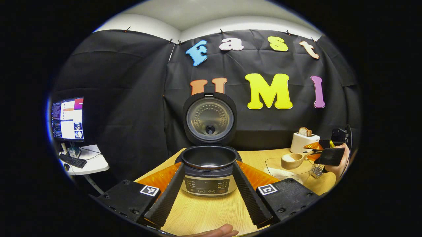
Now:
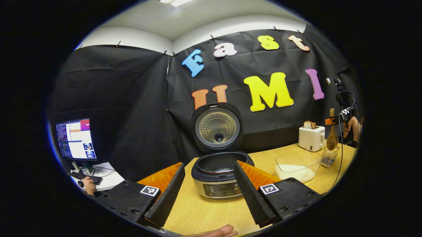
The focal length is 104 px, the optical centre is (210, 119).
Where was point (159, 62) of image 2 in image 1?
[163, 49]
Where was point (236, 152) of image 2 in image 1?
[226, 148]
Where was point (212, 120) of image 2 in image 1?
[205, 111]
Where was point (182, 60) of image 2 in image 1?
[187, 49]
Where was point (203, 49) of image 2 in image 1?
[210, 41]
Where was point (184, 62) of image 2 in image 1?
[188, 51]
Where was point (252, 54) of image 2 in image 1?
[258, 52]
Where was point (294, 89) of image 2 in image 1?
[296, 93]
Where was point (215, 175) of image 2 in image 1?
[199, 170]
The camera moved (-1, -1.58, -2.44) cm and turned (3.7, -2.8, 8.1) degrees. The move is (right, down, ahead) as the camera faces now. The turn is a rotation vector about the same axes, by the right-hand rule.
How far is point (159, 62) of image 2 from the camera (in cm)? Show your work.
Same point in image 1: (163, 49)
Lens distortion: too large to triangulate
Depth by eye ≈ 88.2 cm
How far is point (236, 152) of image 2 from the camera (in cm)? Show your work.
Same point in image 1: (226, 148)
Lens distortion: too large to triangulate
Depth by eye ≈ 41.6 cm
